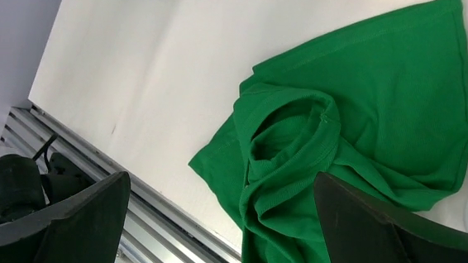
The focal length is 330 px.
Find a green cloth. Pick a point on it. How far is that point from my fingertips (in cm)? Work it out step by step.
Where the fingertips would meet: at (221, 180), depth ≈ 14.9 cm
Green cloth: at (365, 105), depth ≈ 31.7 cm
Forward = object depth - fingertip depth = 31.7 - 14.9 = 16.8 cm
Right of the fingertips ≈ 14.0 cm
Down from the fingertips ≈ -5.2 cm
Total distance = √(forward² + right² + down²) = √(16.8² + 14.0² + (-5.2)²) = 22.5 cm
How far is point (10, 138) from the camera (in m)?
0.69
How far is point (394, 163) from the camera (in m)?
0.30
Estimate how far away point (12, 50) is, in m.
0.66
